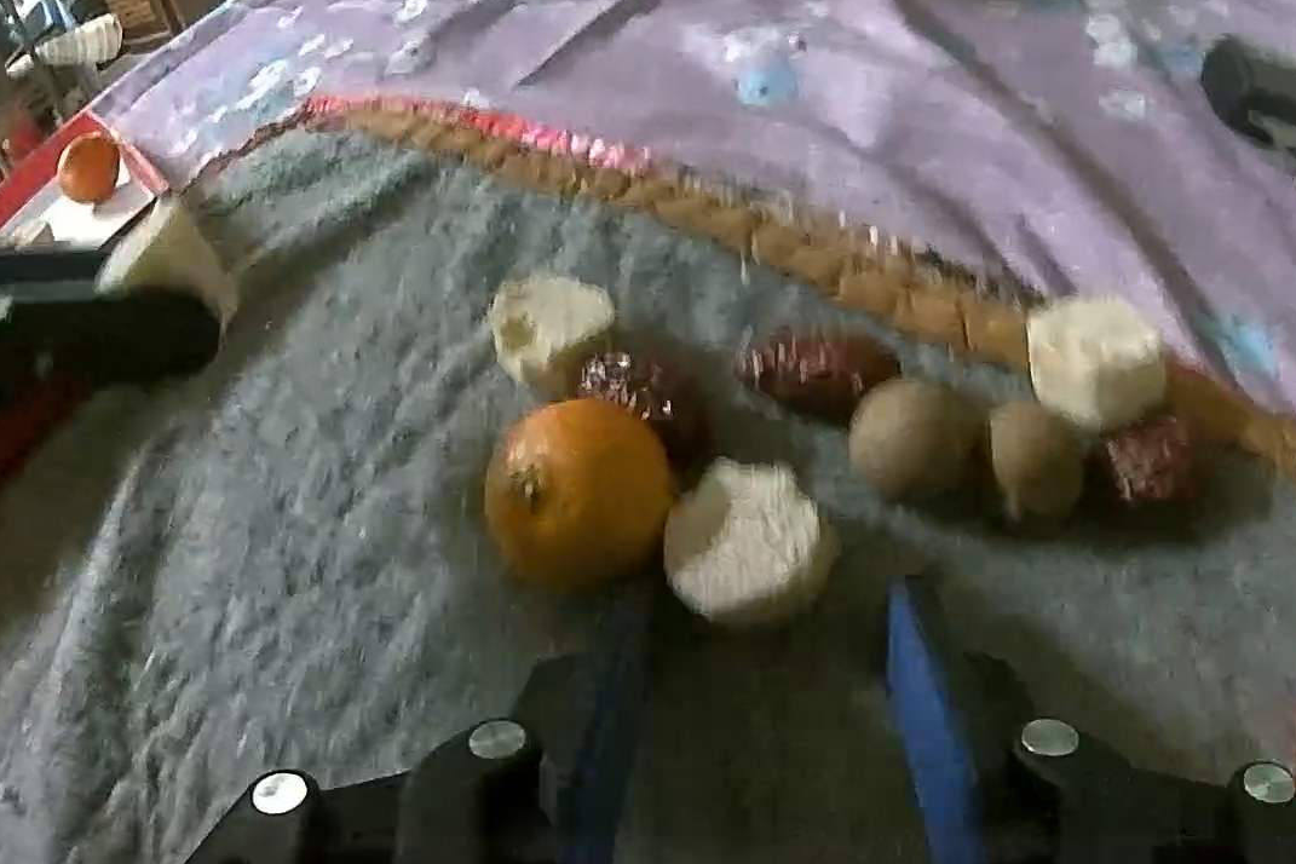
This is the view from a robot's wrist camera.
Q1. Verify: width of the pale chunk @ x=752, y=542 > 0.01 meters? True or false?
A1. True

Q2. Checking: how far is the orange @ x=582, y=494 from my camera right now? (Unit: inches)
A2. 4.6 inches

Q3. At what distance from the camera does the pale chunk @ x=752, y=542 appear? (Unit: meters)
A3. 0.118 meters

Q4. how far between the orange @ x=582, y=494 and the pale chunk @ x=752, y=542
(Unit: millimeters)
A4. 28 millimeters

